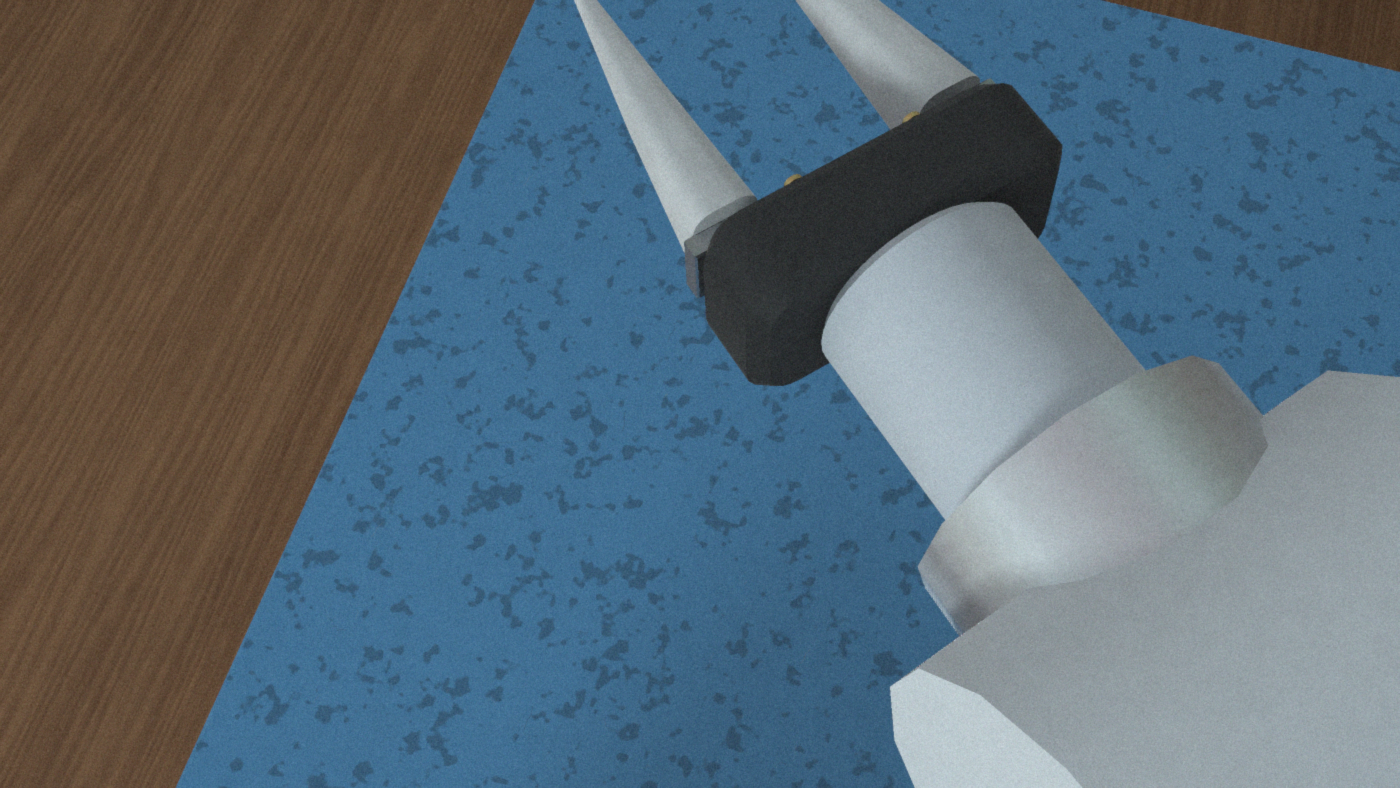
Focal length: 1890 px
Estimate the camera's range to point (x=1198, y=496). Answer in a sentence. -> The distance between the lens and point (x=1198, y=496) is 386 millimeters.
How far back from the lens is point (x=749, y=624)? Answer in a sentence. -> Seen from the camera, point (x=749, y=624) lies at a depth of 749 millimeters.
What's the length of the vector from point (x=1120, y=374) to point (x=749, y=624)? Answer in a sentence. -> In the real scene, point (x=1120, y=374) and point (x=749, y=624) are separated by 353 millimeters, point to point.
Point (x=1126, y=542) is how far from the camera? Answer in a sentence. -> In this image, the depth of point (x=1126, y=542) is roughly 385 millimeters.
